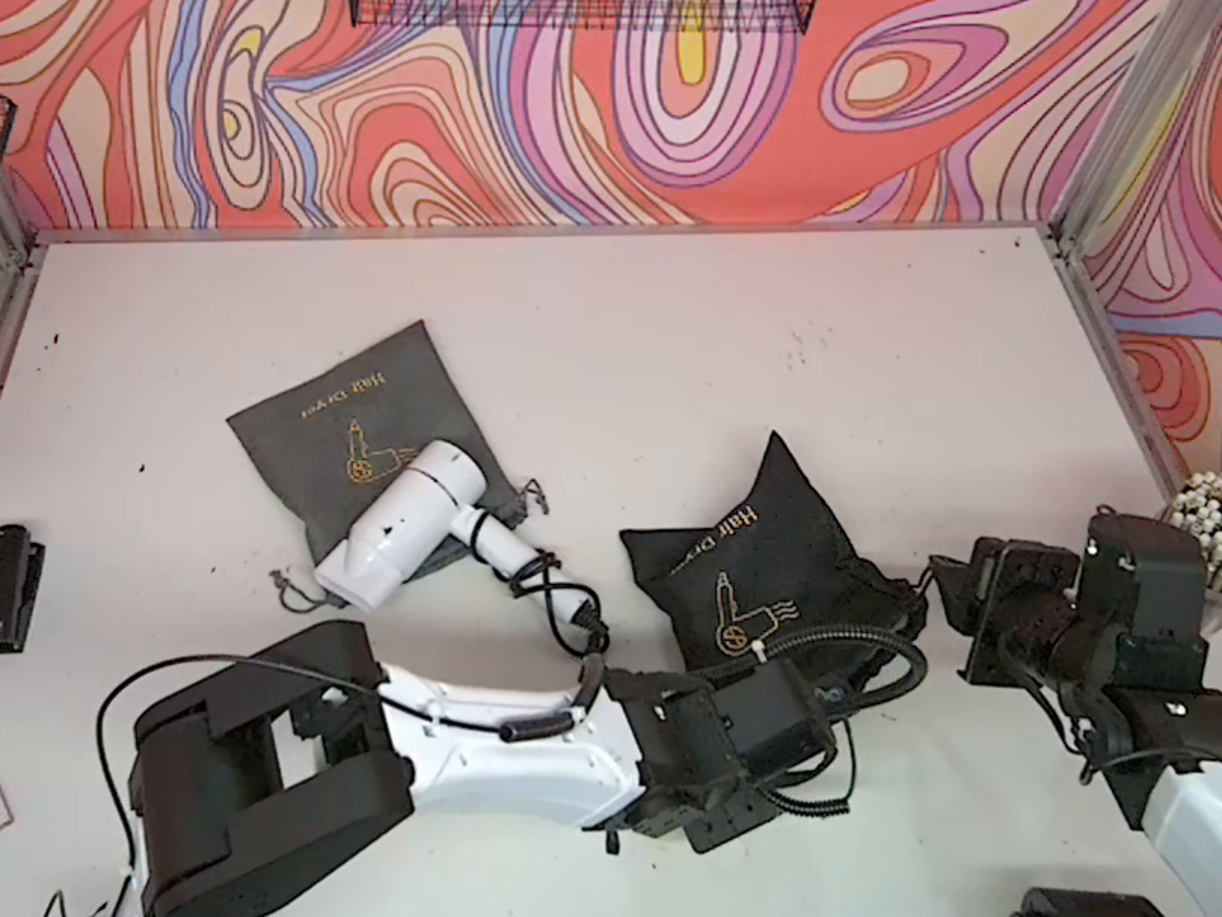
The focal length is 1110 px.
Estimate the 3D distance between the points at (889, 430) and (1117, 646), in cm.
44.8
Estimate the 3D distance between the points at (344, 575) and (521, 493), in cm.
17.6
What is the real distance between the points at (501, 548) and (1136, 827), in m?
0.497
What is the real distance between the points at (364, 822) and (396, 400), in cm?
63.7
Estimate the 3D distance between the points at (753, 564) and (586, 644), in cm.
15.3
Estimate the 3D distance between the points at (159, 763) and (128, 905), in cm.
11.3
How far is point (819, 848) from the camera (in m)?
0.830
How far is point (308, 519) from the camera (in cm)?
96.8
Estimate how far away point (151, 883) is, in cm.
49.0
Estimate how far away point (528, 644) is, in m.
0.926
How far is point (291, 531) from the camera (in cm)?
98.3
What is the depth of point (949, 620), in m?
0.780
